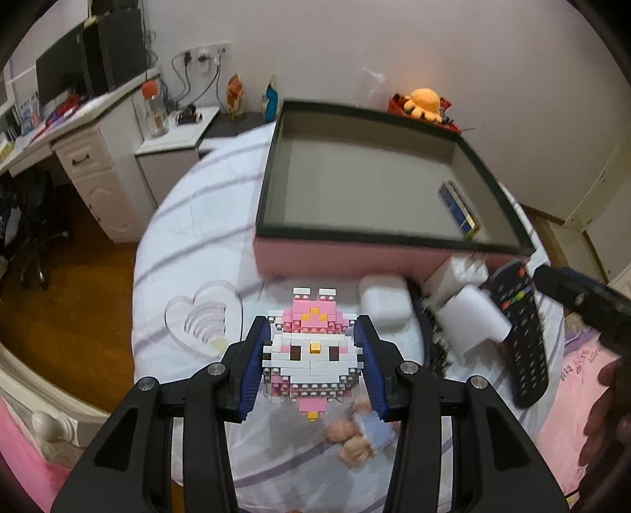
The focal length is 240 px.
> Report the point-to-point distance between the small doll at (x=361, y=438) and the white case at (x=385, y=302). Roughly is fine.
approximately 10 centimeters
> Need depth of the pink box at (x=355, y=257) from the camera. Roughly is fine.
approximately 18 centimeters
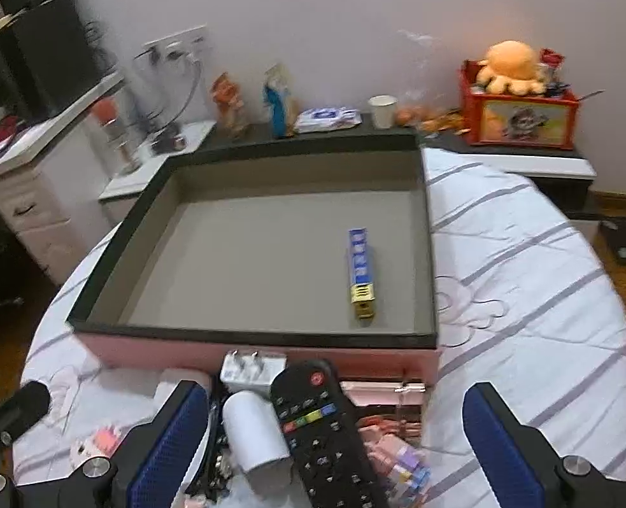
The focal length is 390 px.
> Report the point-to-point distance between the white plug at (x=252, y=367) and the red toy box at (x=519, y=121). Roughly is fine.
approximately 101 centimeters
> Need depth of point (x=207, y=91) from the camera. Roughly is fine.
approximately 125 centimeters
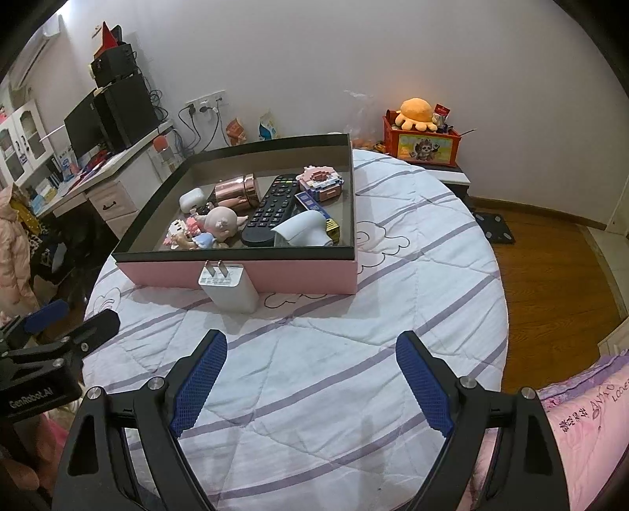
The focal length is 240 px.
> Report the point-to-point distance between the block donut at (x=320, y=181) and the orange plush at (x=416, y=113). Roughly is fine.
approximately 83 centimeters
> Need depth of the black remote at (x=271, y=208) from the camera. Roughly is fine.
approximately 28 centimeters
